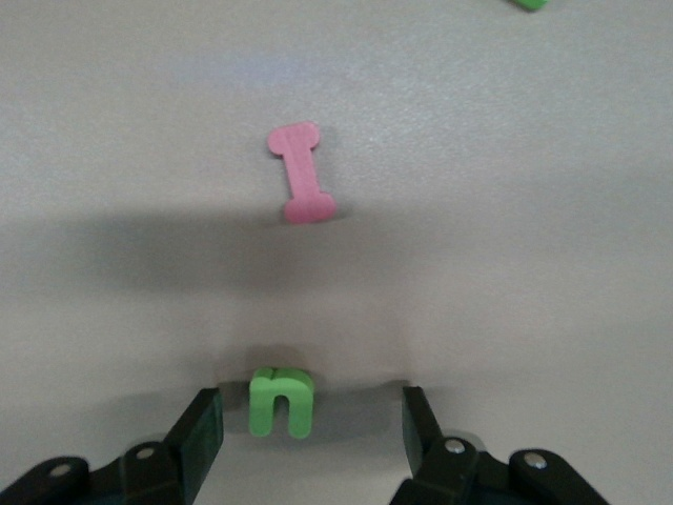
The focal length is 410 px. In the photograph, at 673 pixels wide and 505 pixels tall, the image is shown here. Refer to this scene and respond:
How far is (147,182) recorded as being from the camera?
0.456 ft

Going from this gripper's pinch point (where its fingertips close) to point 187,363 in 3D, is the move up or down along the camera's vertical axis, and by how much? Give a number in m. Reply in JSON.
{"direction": "up", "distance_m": 0.019}

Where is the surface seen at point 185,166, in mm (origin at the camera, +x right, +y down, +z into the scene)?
(-52, -30, 139)

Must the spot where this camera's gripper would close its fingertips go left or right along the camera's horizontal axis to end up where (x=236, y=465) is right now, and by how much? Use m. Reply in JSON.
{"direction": "left", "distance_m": 0.030}

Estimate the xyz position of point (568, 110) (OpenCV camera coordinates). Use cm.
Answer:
(8.0, -5.0, 14.1)

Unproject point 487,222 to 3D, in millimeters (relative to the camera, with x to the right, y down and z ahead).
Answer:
(54, -11, 146)

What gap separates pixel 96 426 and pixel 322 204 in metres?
0.121

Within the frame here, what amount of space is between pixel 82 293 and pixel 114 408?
0.046 meters

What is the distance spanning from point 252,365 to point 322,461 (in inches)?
1.91

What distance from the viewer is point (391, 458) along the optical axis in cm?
16.1

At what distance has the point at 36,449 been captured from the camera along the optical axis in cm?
15.5

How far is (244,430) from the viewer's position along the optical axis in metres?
0.157

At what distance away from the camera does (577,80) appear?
13.9 cm

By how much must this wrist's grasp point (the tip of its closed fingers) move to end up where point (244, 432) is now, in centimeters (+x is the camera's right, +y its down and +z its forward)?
(-2.6, 1.0, -0.7)

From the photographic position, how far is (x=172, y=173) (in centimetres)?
13.9

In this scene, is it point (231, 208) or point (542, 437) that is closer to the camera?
point (231, 208)

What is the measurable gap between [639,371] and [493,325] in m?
0.064

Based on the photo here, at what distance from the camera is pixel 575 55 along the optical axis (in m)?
0.137

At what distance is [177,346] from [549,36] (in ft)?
0.558

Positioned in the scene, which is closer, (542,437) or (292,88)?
(292,88)

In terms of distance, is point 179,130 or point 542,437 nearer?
point 179,130

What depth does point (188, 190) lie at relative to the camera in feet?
0.460

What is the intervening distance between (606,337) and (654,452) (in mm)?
57

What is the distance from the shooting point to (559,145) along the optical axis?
14.3 centimetres

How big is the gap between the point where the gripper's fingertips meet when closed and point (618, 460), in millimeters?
129
